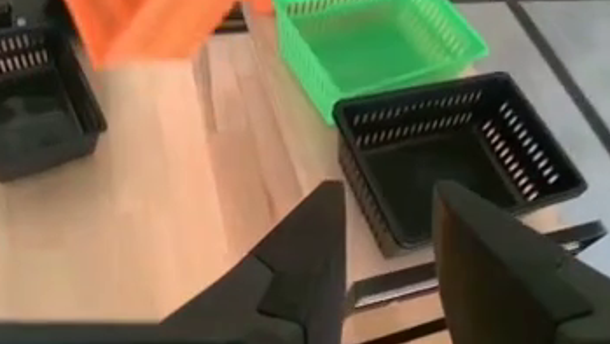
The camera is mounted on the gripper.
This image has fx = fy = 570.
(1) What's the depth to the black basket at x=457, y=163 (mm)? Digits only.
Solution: 457
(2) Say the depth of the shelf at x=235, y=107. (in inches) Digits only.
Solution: 25.0
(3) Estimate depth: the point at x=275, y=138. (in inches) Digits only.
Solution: 24.5
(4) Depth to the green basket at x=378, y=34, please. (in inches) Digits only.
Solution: 20.8
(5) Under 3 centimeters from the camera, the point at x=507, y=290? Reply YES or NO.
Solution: NO
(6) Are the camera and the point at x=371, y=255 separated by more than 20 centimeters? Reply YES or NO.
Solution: YES
